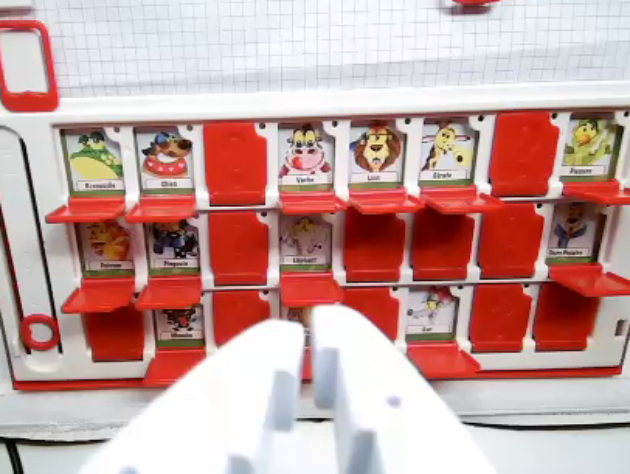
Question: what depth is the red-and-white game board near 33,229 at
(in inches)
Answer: About 9.3 in.

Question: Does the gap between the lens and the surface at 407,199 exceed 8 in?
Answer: Yes.

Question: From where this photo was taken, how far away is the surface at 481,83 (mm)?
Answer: About 246 mm.

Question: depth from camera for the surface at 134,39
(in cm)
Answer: About 22.0 cm.

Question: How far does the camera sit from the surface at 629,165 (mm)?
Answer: About 266 mm.

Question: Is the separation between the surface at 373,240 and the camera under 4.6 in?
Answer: No.

